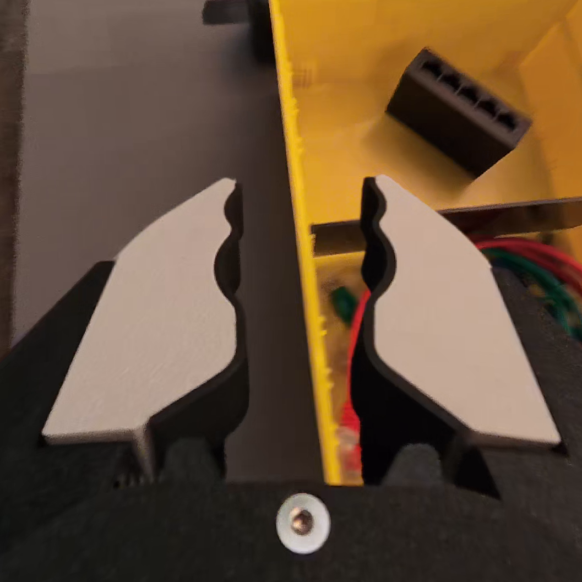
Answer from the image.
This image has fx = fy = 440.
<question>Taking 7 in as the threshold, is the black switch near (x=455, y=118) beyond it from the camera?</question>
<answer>yes</answer>
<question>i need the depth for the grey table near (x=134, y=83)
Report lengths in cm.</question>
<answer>30.9 cm</answer>
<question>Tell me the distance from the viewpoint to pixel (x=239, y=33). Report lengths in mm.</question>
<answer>317 mm</answer>
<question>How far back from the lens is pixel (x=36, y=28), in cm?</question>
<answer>31.3 cm</answer>
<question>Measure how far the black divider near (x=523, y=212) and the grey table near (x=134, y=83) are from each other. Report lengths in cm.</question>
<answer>27.8 cm</answer>
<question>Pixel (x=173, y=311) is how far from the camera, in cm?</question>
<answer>8.4 cm</answer>
